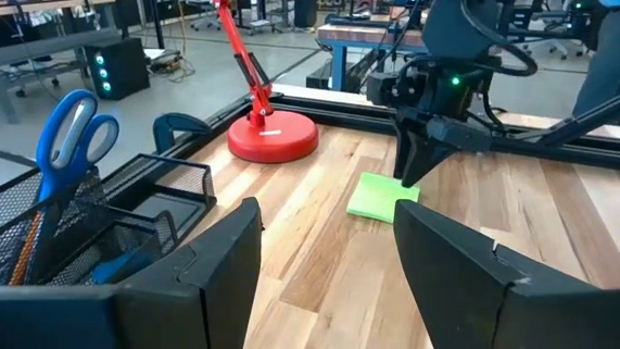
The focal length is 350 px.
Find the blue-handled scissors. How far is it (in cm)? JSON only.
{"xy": [63, 169], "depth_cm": 29.0}
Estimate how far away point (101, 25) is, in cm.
352.0
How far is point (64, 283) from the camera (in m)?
0.302
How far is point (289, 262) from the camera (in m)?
0.354
